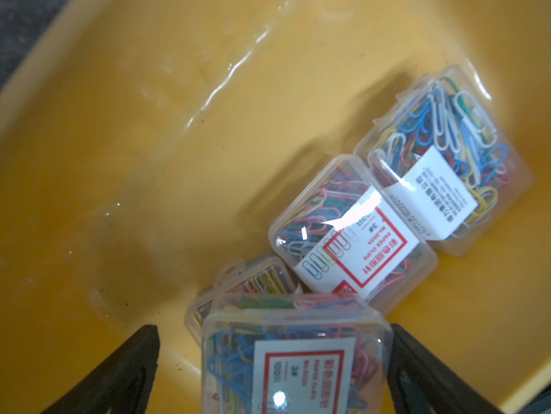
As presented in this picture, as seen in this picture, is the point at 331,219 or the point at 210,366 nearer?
the point at 210,366

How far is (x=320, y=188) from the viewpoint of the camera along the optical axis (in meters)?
0.101

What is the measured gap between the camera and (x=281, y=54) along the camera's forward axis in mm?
112

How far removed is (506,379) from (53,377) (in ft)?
0.541

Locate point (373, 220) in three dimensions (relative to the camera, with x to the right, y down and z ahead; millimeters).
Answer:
(42, 5, 100)

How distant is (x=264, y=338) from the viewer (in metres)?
0.076

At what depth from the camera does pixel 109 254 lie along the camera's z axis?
4.64 inches

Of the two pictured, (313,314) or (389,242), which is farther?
(389,242)

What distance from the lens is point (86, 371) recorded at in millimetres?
100

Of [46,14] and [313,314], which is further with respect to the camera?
[46,14]

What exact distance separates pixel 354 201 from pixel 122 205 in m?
0.112

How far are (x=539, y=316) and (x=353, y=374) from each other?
0.068 m

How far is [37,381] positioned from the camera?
84mm

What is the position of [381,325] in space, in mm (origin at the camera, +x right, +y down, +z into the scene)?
(37, 39, 83)

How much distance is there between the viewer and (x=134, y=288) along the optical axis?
0.400 feet

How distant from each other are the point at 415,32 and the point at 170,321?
18.9cm

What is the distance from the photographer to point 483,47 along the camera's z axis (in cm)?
11.3
